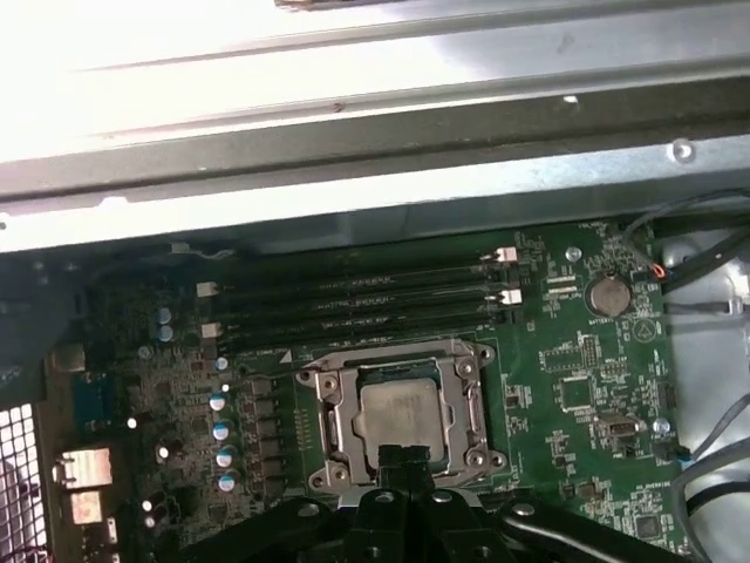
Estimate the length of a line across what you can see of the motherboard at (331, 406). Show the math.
Physical size ≈ 30.2 cm
Edge pixels: (78, 423), (673, 384)
Apparent size = √((673 − 78)² + (423 − 384)²) = 596 px
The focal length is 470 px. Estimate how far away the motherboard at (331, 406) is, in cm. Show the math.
Depth = focal length × physical size ÷ apparent size = 470 × 30.2 ÷ 596 = 23.8 cm
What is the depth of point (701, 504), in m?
0.24
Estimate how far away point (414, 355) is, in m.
0.24
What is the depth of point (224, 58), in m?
0.27
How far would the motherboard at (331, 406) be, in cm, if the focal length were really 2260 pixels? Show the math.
Depth = focal length × physical size ÷ apparent size = 2260 × 30.2 ÷ 596 = 114.5 cm
